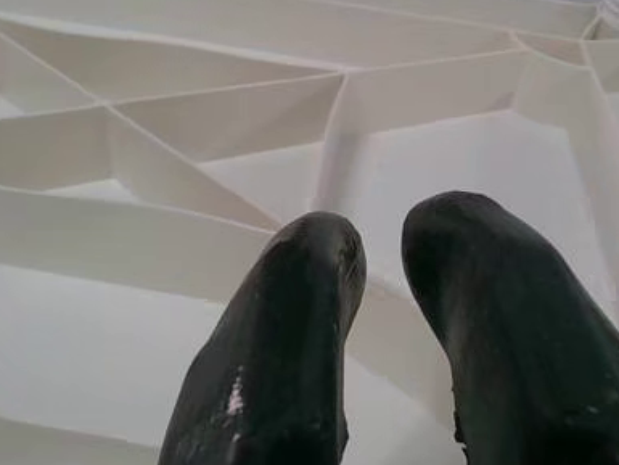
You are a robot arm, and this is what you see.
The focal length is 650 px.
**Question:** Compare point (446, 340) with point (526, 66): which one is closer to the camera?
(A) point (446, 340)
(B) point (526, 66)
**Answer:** (A) point (446, 340)

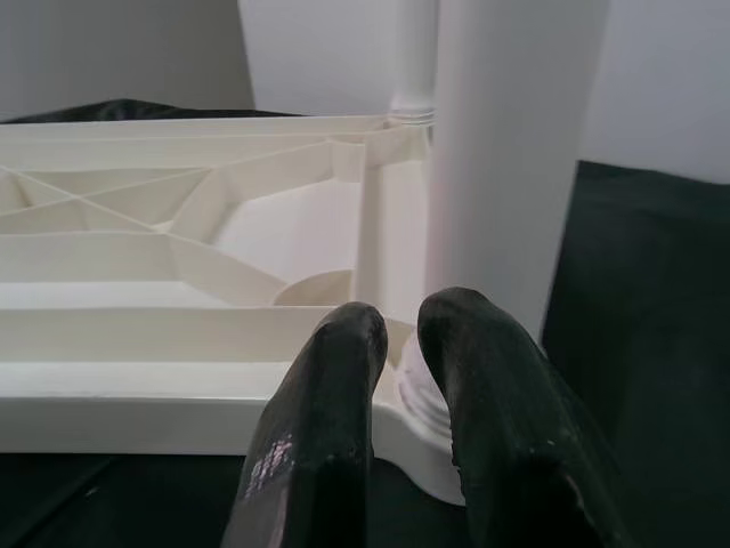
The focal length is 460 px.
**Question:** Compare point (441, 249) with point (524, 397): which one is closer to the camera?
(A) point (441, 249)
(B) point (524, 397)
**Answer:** (B) point (524, 397)

